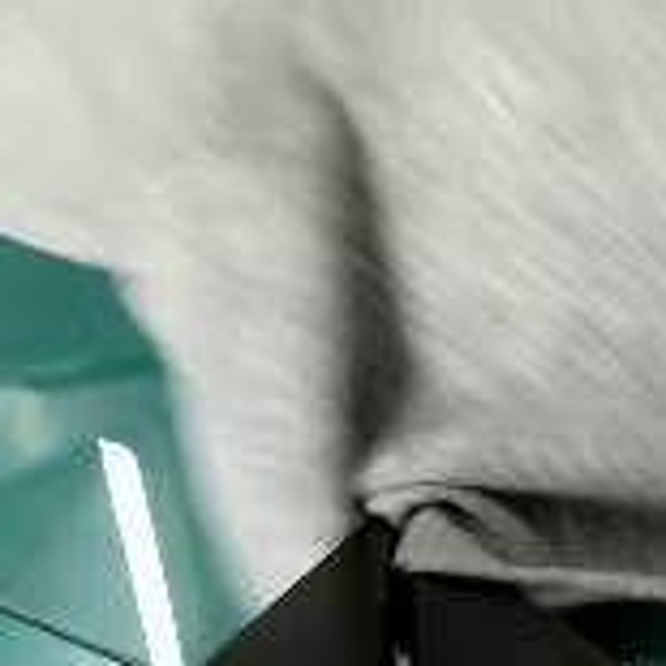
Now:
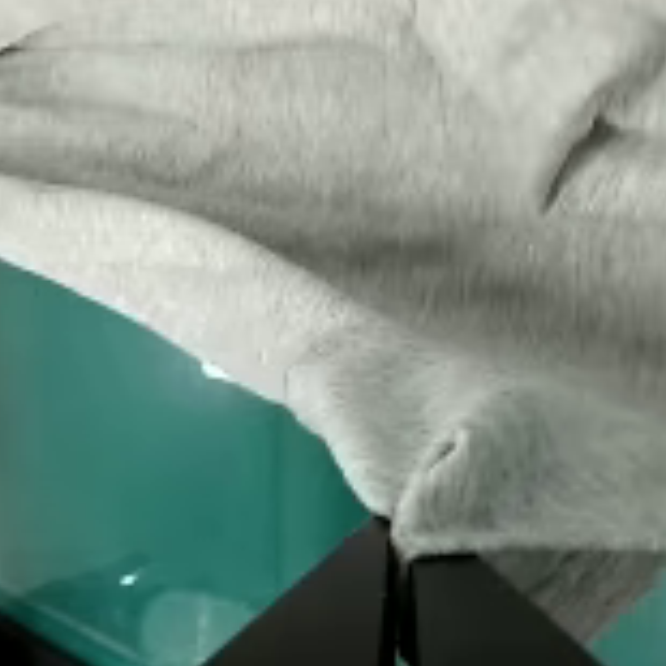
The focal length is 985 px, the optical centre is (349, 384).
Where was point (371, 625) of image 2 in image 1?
on the gripper
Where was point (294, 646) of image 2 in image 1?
on the gripper
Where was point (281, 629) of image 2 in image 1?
on the gripper
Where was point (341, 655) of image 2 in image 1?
on the gripper
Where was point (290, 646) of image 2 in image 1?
on the gripper
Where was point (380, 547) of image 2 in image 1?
on the gripper
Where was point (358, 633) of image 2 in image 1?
on the gripper
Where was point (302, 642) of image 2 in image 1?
on the gripper
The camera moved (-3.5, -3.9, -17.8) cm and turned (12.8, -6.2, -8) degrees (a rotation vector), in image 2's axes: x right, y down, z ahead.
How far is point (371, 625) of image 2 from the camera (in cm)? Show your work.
In image 1: it moves with the camera, so can't triangulate
Depth ≈ 12.4 cm
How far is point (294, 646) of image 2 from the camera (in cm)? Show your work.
In image 1: it moves with the camera, so can't triangulate
Depth ≈ 11.5 cm
